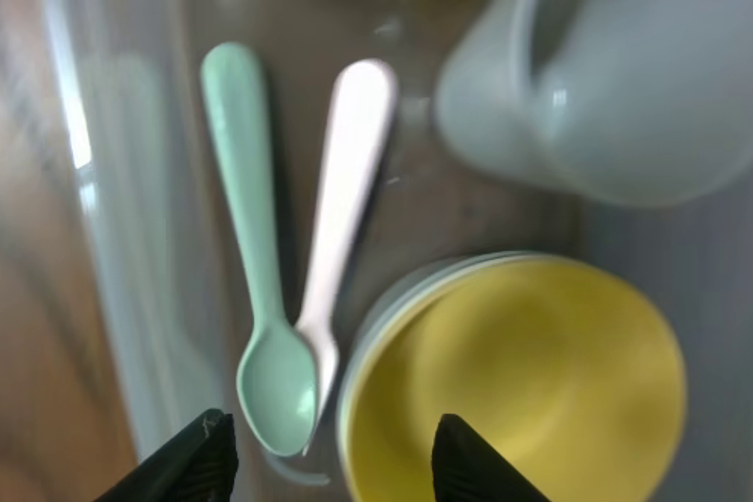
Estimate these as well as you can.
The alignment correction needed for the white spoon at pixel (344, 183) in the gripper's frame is 0.5 cm right and 2.2 cm up.
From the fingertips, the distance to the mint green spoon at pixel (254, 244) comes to 11.6 cm.
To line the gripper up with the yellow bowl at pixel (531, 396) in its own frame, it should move 8.8 cm right and 6.7 cm down.
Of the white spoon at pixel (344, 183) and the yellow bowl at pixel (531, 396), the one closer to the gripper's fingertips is the white spoon.
